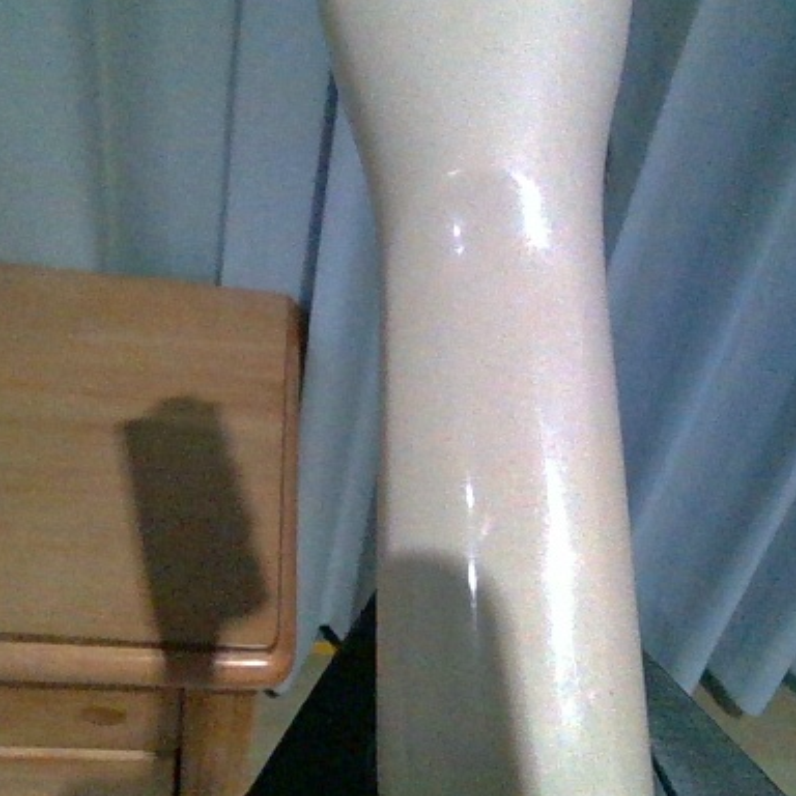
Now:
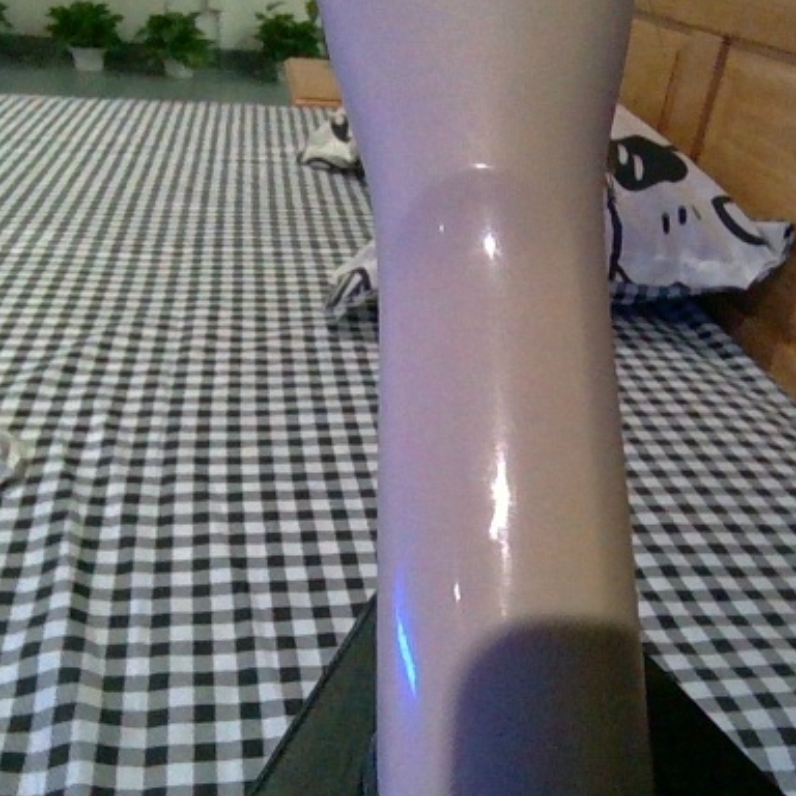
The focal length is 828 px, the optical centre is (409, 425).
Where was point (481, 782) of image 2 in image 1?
moved
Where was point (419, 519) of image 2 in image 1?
moved
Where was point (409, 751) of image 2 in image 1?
moved
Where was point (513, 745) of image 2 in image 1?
moved
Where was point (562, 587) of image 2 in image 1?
moved
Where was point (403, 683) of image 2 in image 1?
moved
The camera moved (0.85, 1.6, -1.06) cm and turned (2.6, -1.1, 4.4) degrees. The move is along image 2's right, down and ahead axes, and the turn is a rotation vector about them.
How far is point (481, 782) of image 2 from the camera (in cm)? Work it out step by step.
In image 1: it moved, so can't triangulate
Depth ≈ 6.5 cm
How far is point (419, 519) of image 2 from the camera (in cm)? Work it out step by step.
In image 1: it moved, so can't triangulate
Depth ≈ 7.3 cm
